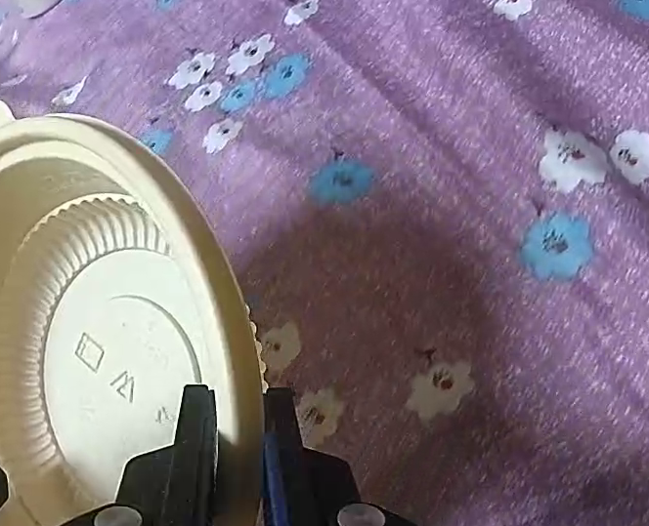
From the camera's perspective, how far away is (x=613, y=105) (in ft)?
0.596

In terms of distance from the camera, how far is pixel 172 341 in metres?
0.162

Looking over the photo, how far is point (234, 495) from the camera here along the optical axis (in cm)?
10.8

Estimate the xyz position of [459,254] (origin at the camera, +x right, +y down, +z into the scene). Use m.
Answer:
(0.044, -0.003, 0.194)

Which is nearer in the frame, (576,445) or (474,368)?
(576,445)

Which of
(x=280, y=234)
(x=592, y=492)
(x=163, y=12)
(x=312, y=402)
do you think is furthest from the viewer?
(x=163, y=12)

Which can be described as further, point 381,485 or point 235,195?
point 235,195

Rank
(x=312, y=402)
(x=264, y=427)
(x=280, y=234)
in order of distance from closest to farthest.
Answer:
(x=264, y=427) → (x=312, y=402) → (x=280, y=234)

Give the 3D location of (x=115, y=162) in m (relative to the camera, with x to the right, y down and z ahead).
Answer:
(-0.044, -0.022, 0.122)

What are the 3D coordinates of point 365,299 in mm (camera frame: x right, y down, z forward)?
(14, 12, 204)

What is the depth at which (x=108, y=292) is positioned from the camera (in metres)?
0.174

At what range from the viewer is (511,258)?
183 millimetres

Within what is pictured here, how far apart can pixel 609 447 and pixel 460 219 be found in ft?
0.295

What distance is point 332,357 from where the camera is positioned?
0.200 metres

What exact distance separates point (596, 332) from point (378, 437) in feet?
0.237

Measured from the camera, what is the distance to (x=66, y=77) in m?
0.373

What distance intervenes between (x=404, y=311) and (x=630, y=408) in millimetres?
80

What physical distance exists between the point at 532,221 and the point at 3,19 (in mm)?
539

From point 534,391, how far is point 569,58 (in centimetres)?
11.5

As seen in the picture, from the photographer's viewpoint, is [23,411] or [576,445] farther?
[23,411]

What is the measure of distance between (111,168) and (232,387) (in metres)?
0.055

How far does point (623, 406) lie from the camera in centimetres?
14.5

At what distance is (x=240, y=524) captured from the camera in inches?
4.25
